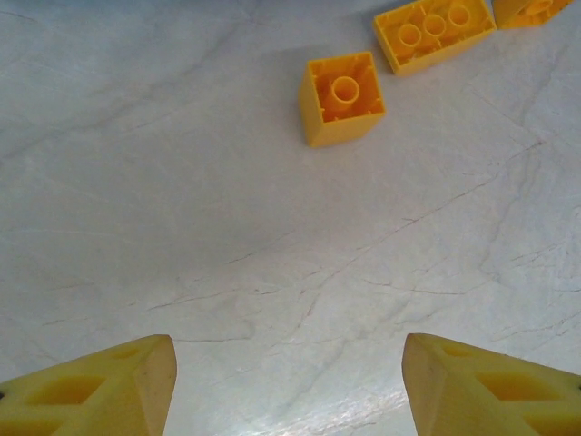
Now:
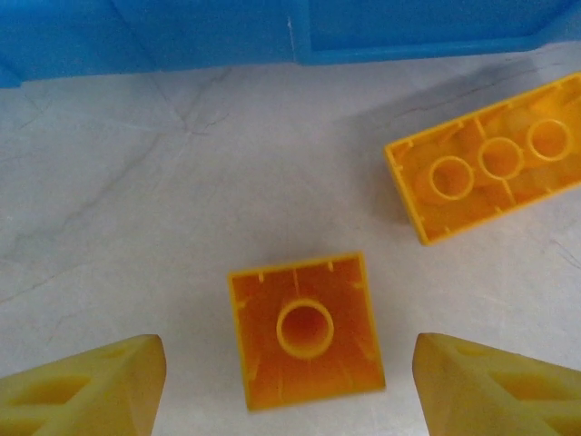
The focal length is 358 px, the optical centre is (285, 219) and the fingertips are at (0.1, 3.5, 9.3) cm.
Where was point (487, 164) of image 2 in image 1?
[427, 28]
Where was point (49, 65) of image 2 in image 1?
out of view
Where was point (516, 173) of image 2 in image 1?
[443, 33]
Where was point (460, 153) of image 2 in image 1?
[414, 23]
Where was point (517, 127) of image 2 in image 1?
[443, 11]
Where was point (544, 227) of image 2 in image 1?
[461, 76]
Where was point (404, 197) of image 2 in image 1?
[385, 44]
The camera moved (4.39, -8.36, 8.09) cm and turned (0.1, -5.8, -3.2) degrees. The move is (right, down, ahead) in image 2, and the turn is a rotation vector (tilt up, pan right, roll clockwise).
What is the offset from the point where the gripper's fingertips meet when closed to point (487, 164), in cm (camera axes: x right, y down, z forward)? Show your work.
Match in image 1: (427, 28)
Lens distortion: small
Without the rotation = (427, 28) rotated by (-0.1, 5.8, 3.2) degrees = (482, 29)
Shift in y = 29 - 164 = -135 px
Pixels from centre = 29 - 219 = -190 px
Depth = (focal length * move down - pixels from centre * move ahead) / shift = (358 * (-8.36) - (-190) * 8.09) / (-135) = (-2992.88 - (-1537.1)) / (-135) = -1455.78 / (-135) = 10.8 cm
Right of the camera = (x - centre x) * depth / focal length = (487 - 285) * 10.8 / 358 = 6.1 cm
Down from the camera = (y - centre y) * depth / focal length = (164 - 219) * 10.8 / 358 = -1.7 cm
From the fingertips = (right, down, depth) - fingertips = (6.1, -1.7, 10.8) - (0.1, 3.5, 9.3) = (6.0, -5.2, 1.5) cm
Between the fingers? no
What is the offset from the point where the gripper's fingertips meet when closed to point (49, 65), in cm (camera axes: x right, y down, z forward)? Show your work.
Match in image 1: out of view, so can't triangulate
Depth by eye ≈ 11.0 cm
Right of the camera ≈ -7.4 cm
Down from the camera ≈ -4.8 cm
From the fingertips = (right, down, depth) - fingertips = (-7.4, -4.8, 11.0) - (0.1, 3.5, 9.3) = (-7.5, -8.3, 1.7) cm
Between the fingers? no
